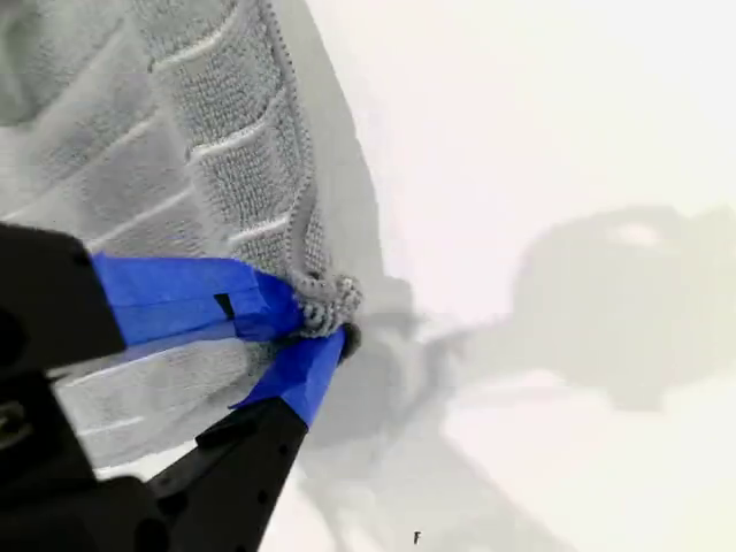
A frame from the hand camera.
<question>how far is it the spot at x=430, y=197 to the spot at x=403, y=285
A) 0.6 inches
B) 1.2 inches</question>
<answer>B</answer>
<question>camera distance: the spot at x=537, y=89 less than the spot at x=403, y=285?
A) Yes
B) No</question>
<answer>A</answer>
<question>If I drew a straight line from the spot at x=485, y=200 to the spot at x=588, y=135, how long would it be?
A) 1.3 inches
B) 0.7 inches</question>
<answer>A</answer>
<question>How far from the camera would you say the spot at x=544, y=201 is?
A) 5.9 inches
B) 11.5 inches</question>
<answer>A</answer>
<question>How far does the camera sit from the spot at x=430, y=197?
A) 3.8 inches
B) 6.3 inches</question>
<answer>B</answer>
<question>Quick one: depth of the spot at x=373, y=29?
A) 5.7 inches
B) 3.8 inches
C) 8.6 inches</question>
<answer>A</answer>
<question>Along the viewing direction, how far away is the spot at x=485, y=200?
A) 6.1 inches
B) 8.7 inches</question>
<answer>A</answer>
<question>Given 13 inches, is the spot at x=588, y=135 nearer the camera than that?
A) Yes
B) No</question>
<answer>A</answer>
